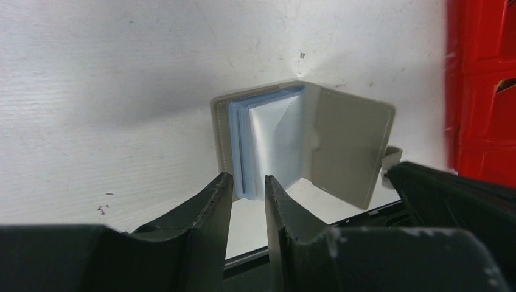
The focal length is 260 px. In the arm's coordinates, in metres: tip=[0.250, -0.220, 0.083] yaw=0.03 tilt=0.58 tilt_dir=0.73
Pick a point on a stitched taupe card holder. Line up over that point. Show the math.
Stitched taupe card holder: pixel (348, 120)
Where the gripper would land: (207, 127)
Gap right in the image ≈ 0.099 m
Gap up in the image ≈ 0.007 m
Image right, in the arm's axes = (cos(yaw), sin(yaw)) = (cos(0.03), sin(0.03)) = (1.000, 0.030)
Image up, in the arm's axes = (-sin(yaw), cos(yaw)) = (-0.030, 1.000)
Move = gap right × image right + gap up × image up = 0.099 × (1.000, 0.030) + 0.007 × (-0.030, 1.000) = (0.099, 0.010) m
New position = tip + move = (0.250, -0.220) + (0.099, 0.010) = (0.349, -0.210) m
Length of the move = √(0.099² + 0.010²) = 0.100 m
Lined up already (within 0.02 m)? 0.100 ≥ 0.02, so no
